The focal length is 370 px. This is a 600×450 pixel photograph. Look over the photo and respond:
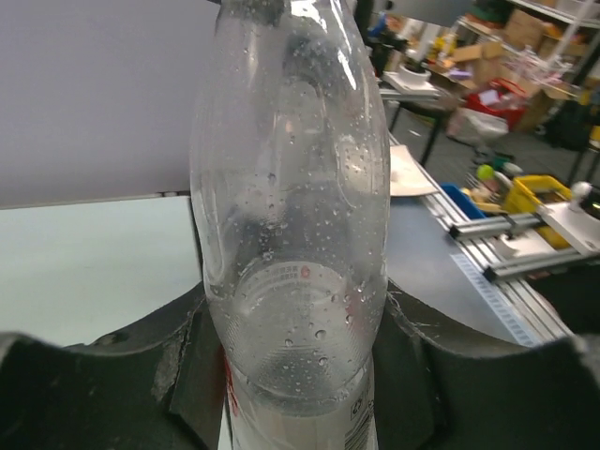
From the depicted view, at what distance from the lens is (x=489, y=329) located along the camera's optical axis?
65.0 centimetres

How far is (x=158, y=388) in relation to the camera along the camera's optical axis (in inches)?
2.67

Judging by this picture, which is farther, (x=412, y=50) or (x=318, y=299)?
(x=412, y=50)

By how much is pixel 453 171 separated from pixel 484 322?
7.420 ft

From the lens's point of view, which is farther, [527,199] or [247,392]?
[527,199]

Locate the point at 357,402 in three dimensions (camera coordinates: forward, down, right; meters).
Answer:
(0.105, 0.050, 0.016)

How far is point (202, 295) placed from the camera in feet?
0.35

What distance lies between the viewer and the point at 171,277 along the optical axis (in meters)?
0.61

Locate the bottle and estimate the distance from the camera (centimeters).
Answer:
(291, 187), 9.2 centimeters

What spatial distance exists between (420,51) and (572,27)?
118.38 inches

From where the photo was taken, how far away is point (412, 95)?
53.57 inches

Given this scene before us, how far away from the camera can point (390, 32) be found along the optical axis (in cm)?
123.8

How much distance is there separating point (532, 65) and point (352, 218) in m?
4.04

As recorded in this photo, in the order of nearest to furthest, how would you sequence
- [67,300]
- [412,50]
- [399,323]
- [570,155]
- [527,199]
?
[399,323], [67,300], [412,50], [527,199], [570,155]

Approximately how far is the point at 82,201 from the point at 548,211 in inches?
41.06

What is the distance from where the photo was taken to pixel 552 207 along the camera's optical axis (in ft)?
2.85

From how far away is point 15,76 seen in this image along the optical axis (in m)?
0.59

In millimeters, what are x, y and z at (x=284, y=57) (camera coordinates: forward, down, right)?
(88, -41, -5)
